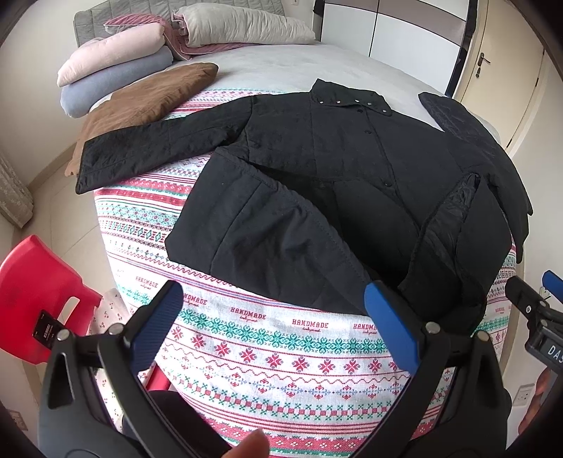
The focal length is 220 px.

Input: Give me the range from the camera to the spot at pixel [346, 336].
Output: 20.5 cm.
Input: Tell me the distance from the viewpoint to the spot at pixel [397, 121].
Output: 46.2 cm.
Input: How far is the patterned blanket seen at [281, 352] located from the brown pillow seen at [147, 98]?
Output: 68.7 cm.
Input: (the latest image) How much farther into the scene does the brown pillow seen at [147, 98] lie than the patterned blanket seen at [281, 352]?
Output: 28.3 cm.
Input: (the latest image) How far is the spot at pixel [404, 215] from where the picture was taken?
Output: 29.2 cm.
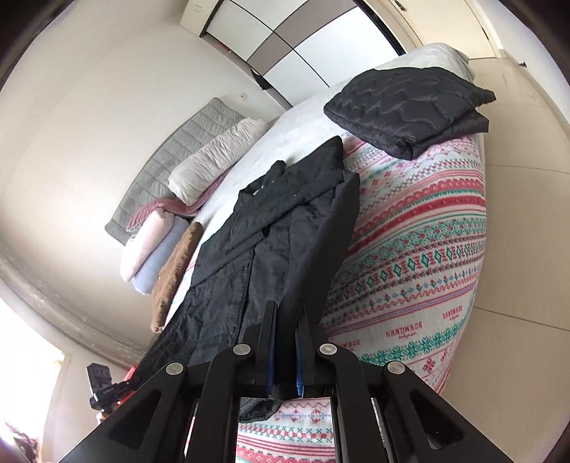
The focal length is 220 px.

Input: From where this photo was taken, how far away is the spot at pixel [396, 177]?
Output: 31.7 cm.
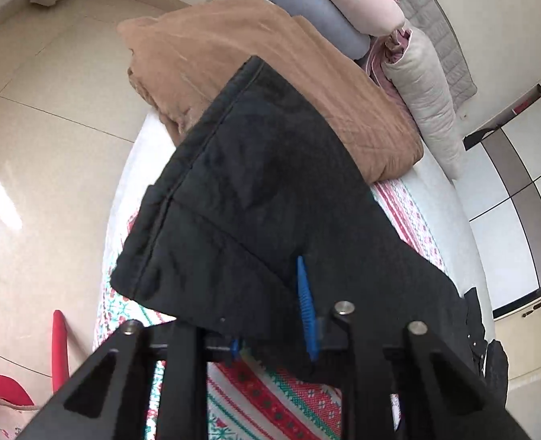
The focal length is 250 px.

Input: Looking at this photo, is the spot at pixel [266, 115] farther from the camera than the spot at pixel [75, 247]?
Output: No.
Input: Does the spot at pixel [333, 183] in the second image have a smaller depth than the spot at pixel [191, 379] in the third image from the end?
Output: No.
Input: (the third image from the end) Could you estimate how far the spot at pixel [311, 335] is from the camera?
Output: 20.9 cm.
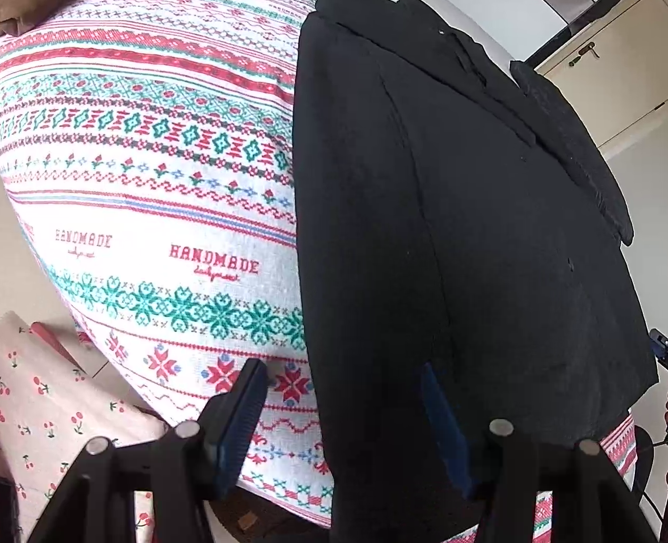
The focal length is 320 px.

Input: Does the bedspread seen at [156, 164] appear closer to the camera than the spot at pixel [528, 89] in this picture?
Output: Yes.
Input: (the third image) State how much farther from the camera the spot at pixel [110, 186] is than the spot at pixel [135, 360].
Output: 47.4 cm.
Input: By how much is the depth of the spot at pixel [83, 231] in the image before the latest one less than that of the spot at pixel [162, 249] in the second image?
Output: 92.4 cm.
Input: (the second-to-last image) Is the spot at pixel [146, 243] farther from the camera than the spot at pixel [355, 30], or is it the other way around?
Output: The spot at pixel [355, 30].
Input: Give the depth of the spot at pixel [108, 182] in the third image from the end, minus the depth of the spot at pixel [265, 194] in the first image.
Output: 128.3 cm.
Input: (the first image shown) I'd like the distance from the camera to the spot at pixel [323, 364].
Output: 18.9 cm.
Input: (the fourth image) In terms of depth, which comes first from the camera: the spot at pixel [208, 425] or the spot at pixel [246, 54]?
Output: The spot at pixel [208, 425].
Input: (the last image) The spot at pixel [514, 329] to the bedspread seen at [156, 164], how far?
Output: 23.7 cm.
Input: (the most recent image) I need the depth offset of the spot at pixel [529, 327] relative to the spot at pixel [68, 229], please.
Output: 9.0 cm.
